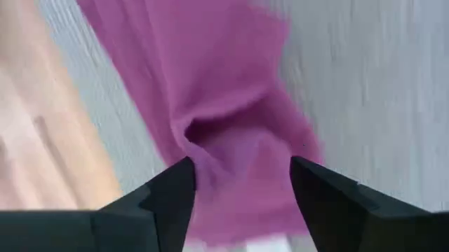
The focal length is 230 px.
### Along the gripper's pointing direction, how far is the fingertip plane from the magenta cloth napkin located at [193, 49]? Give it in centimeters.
6.1 cm along the approach axis.

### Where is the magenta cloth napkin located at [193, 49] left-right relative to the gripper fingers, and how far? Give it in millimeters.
My estimate is 32 mm left.

